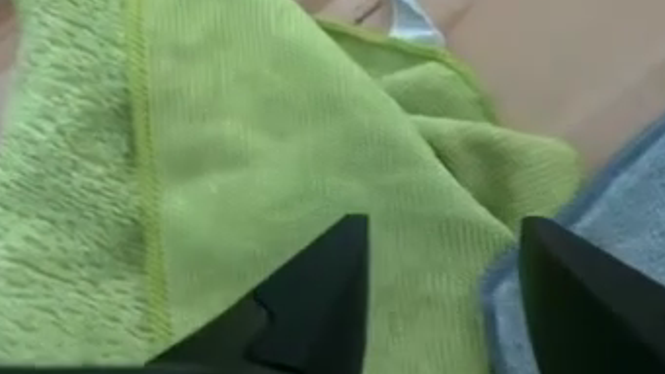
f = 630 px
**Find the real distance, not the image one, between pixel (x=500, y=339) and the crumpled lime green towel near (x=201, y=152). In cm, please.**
10.0cm

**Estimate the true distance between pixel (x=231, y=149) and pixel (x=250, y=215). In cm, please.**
2.0cm

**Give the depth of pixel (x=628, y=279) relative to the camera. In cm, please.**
7.7cm

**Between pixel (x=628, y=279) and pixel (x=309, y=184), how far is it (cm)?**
11.7cm

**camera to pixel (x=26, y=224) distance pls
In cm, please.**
19.3cm

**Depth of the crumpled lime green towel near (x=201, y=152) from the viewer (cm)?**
18.9cm

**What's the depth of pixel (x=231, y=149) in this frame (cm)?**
18.9cm

